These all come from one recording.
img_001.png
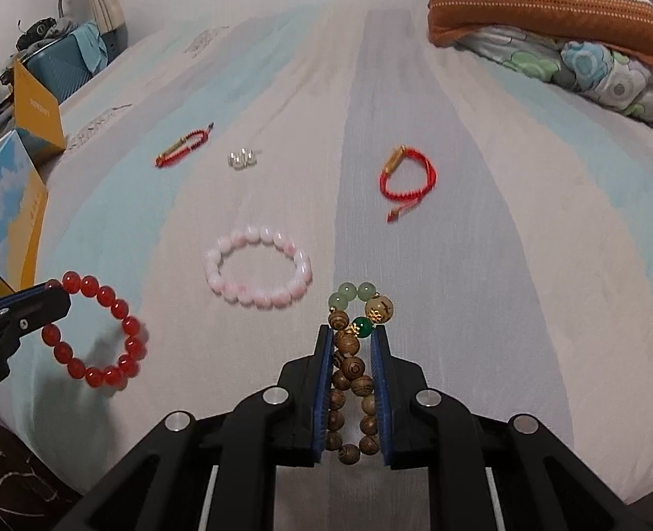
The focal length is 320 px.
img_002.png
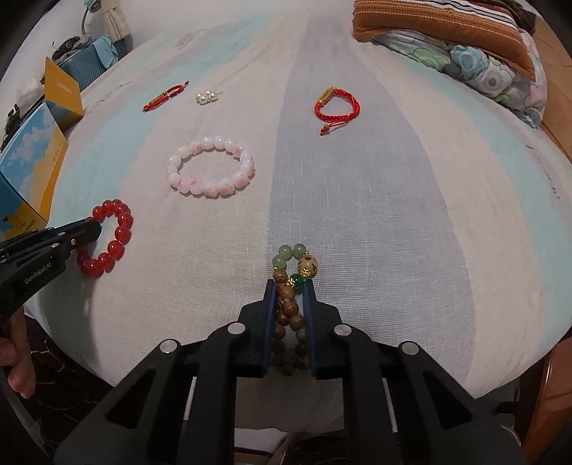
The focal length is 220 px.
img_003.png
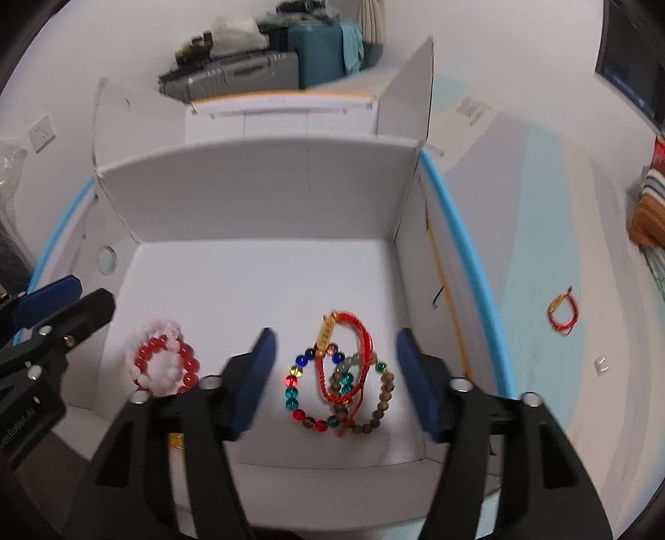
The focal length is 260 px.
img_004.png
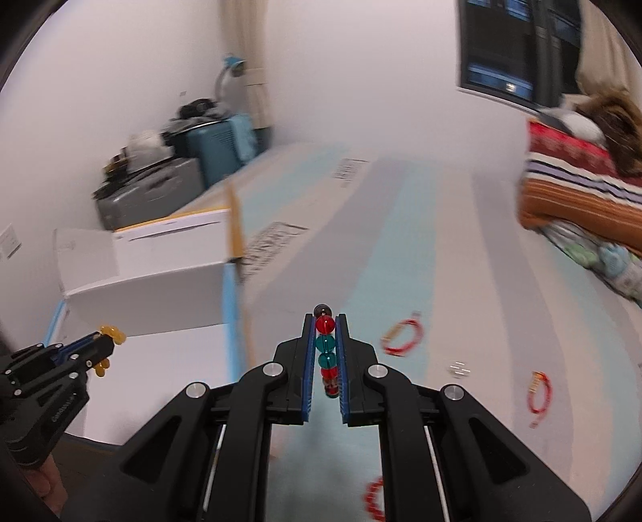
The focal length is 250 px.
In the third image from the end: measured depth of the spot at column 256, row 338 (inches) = 3
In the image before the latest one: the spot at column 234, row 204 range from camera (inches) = 9
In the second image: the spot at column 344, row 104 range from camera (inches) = 9
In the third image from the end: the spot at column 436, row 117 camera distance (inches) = 9
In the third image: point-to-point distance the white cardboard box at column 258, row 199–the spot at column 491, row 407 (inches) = 9
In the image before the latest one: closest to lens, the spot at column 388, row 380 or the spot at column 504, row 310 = spot at column 388, row 380
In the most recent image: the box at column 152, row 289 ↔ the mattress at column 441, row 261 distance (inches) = 22
